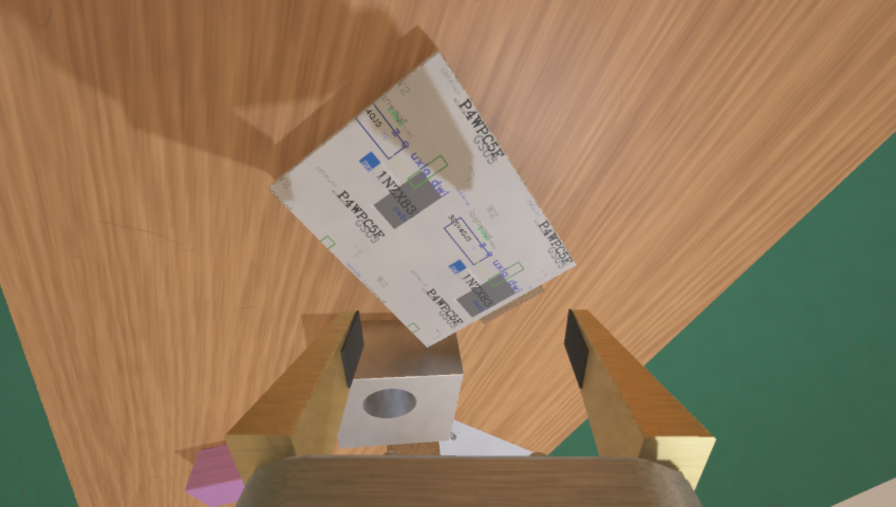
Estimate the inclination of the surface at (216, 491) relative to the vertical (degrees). 89 deg
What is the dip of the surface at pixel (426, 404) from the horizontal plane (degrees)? 0 deg
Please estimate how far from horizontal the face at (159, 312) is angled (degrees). 0 deg
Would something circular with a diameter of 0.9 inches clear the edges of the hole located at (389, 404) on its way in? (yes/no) yes
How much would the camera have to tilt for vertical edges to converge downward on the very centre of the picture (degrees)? 39 deg
